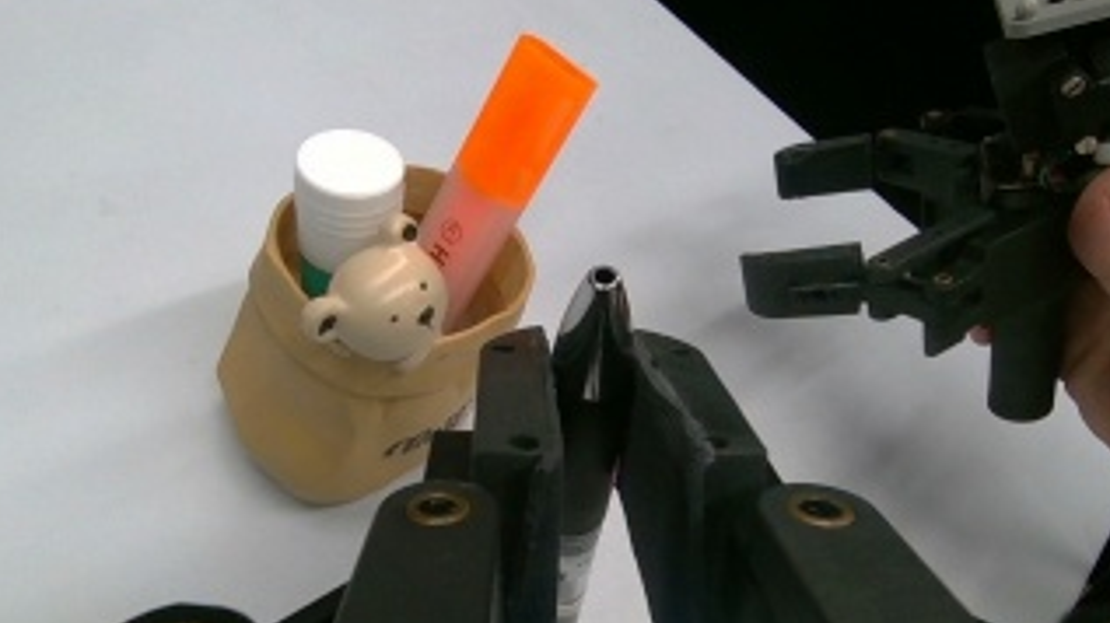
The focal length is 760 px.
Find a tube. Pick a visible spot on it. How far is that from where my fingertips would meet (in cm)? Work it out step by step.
Where the fingertips would meet: pixel (600, 402), depth ≈ 11.2 cm
Tube: pixel (348, 187), depth ≈ 17.3 cm
Ahead = object depth - fingertip depth = 17.3 - 11.2 = 6.1 cm
Right of the fingertips ≈ -5.2 cm
Down from the fingertips ≈ -4.8 cm
Total distance = sqrt(ahead^2 + right^2 + down^2) = sqrt(6.1^2 + (-5.2)^2 + (-4.8)^2) = 9.3 cm
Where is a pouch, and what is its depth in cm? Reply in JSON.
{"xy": [351, 404], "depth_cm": 20.1}
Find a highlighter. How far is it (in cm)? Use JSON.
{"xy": [498, 155], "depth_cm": 20.8}
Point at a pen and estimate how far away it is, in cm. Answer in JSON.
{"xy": [586, 442], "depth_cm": 11.6}
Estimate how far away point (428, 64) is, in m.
0.40
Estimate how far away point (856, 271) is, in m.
0.26
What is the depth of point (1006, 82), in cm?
23.2
